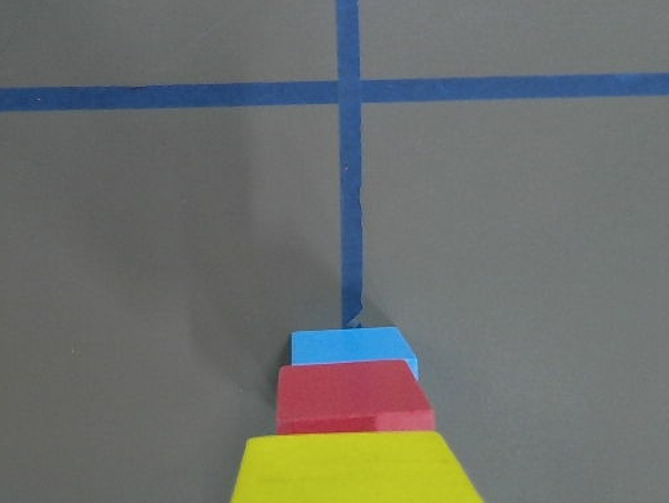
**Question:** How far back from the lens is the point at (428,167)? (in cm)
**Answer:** Approx. 28.5 cm.

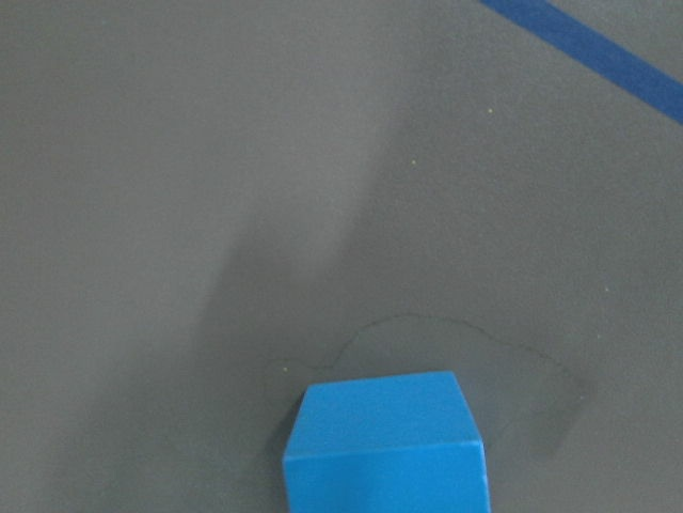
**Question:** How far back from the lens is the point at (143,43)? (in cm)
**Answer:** Approx. 16.6 cm.

